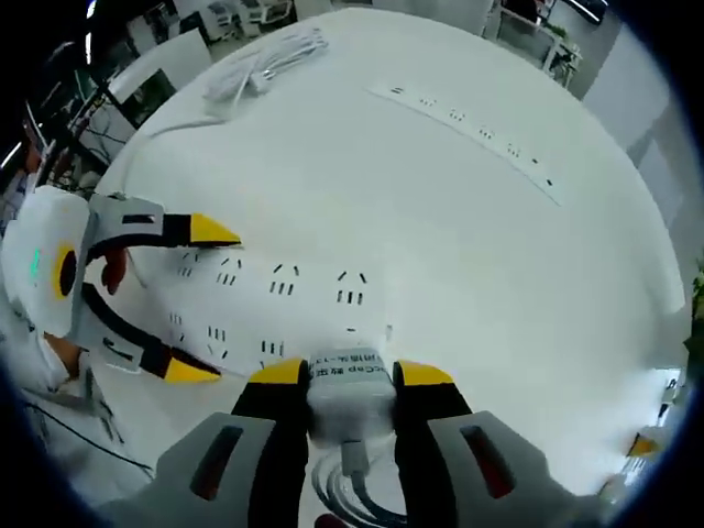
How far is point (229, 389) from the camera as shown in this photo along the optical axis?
0.511 ft

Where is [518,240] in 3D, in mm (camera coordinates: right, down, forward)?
(161, -22, 181)

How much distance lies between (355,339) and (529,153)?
1.007 ft

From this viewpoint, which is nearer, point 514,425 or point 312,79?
point 514,425

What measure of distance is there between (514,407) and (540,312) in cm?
9.1

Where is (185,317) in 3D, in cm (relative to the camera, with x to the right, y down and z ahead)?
(-12.9, 4.2, 14.4)

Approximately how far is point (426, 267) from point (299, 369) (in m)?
0.125

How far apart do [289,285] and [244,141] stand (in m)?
0.196

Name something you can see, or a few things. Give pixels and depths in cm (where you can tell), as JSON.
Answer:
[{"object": "bundled white cord", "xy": [264, 62]}, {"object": "power strip", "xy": [276, 292], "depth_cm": 14.7}]

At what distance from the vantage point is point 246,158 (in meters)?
0.218

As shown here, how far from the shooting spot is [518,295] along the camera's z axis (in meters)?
0.167

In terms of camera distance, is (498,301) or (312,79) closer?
(498,301)

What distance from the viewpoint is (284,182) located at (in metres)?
0.205

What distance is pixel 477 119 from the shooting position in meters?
0.226

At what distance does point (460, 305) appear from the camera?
0.169m

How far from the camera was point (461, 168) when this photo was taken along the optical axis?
0.203m

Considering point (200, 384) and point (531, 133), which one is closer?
point (200, 384)

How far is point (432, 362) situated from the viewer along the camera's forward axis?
0.158 m
